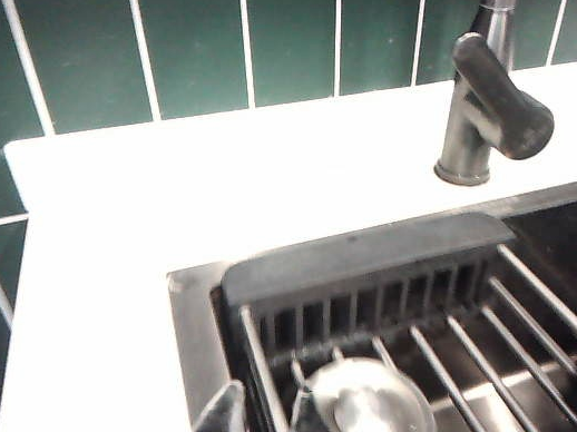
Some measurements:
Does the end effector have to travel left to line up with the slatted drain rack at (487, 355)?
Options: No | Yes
No
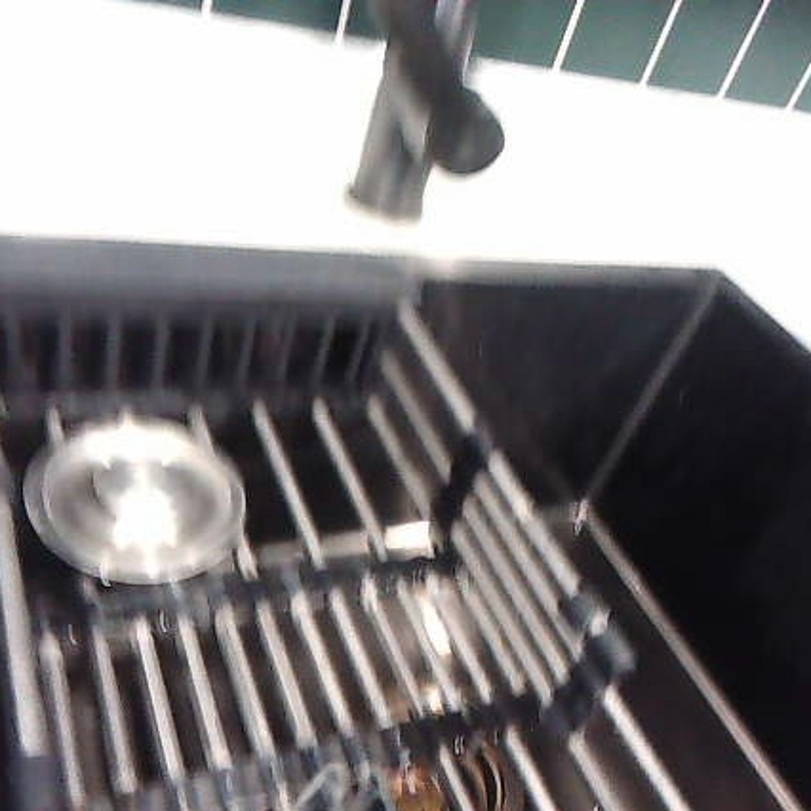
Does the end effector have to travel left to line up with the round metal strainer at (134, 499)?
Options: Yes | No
Yes
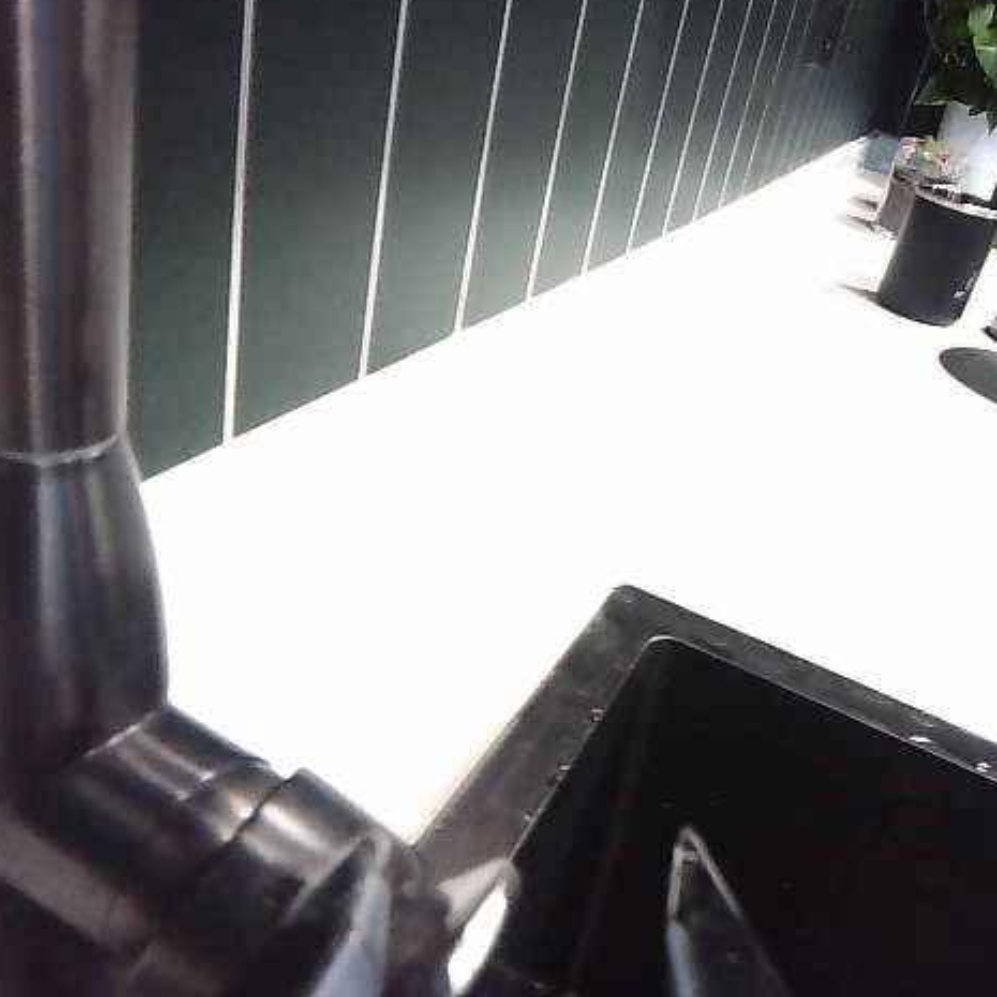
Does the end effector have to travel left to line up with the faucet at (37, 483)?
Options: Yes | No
Yes
